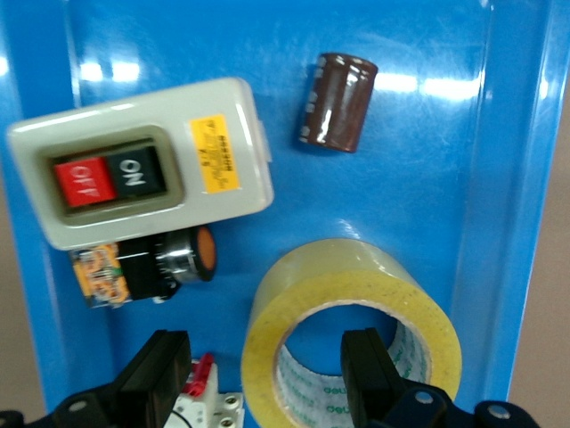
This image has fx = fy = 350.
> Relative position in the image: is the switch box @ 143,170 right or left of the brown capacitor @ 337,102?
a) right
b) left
b)
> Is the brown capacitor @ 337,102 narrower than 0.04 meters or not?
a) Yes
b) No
a)
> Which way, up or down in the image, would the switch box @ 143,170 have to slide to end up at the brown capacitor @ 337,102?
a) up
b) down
a)
